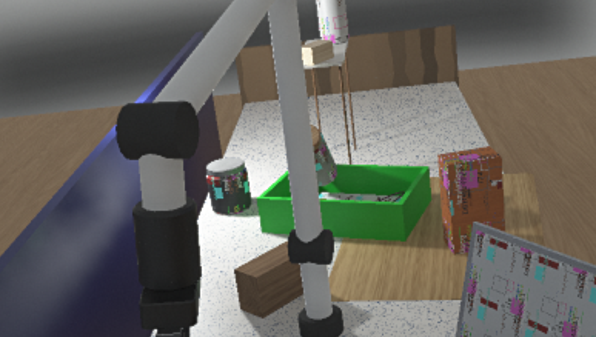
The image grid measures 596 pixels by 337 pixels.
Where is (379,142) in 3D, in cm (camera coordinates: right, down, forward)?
(21.0, -6.8, 213.6)

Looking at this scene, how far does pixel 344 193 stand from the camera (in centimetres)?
180.3

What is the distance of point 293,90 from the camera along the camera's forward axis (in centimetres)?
115.9

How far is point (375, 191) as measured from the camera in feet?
5.817

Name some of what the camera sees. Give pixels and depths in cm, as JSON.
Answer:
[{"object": "block", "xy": [268, 282], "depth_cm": 136.4}, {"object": "can", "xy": [333, 16], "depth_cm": 192.6}, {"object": "jar", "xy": [228, 186], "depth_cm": 177.4}]

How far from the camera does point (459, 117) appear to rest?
224.9 centimetres

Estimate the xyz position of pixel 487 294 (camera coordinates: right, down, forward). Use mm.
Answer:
(256, 169, 1128)

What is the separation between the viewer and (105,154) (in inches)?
60.84

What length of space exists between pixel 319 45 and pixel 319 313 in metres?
0.702

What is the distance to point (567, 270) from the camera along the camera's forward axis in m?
1.019

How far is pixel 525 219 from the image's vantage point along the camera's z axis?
5.230 ft

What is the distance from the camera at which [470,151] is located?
1.485m
